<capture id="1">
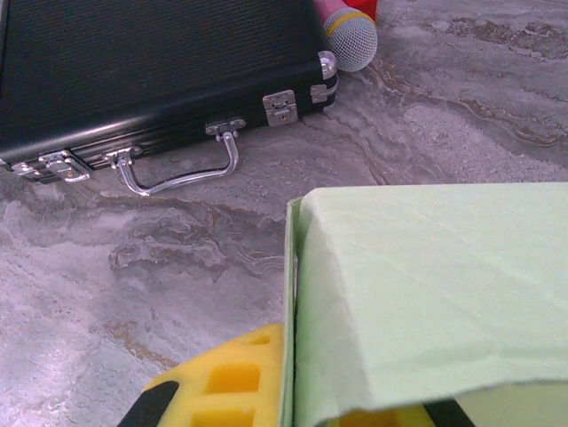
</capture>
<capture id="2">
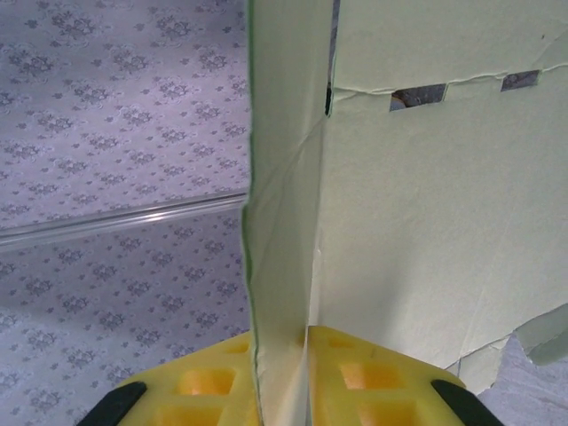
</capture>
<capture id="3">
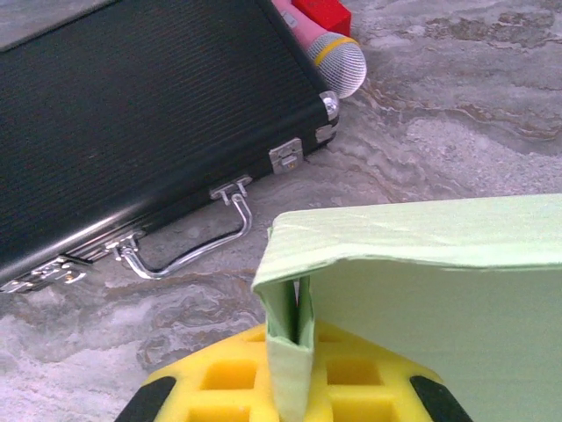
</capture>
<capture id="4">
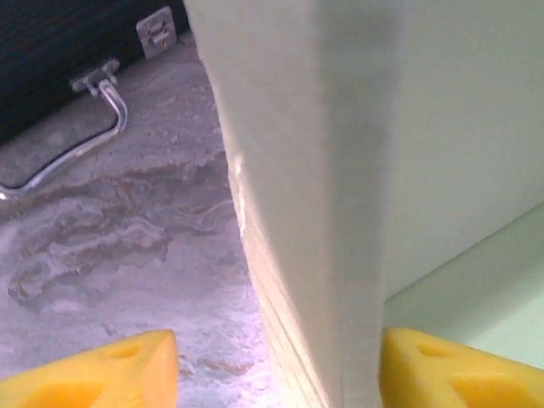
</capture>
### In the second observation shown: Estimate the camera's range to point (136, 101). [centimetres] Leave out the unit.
59.9

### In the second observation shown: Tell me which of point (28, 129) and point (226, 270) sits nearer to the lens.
point (28, 129)

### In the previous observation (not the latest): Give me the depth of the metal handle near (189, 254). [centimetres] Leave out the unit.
28.2

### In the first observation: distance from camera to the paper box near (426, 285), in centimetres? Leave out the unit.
5.0

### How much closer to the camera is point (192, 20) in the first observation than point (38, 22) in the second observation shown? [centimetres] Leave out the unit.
14.0

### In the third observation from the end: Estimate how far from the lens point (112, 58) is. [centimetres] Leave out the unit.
52.1

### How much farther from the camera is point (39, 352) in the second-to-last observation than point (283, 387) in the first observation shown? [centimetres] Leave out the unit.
21.8

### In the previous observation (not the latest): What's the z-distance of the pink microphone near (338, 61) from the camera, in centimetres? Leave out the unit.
28.2

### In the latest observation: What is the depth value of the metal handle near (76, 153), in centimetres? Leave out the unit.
30.2

